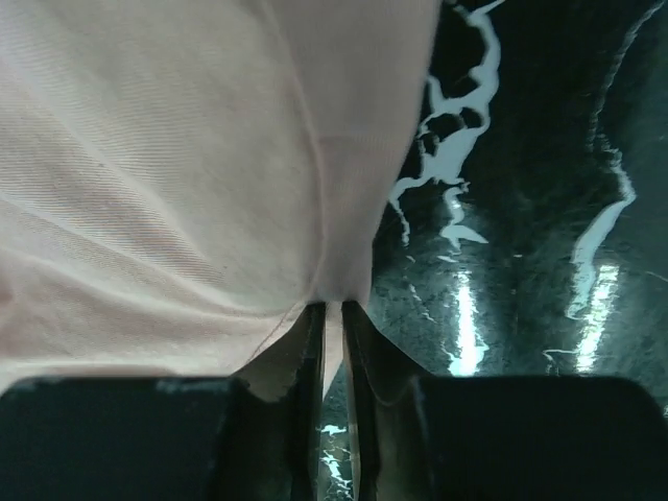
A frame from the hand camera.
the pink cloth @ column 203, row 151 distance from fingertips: 0.070 m
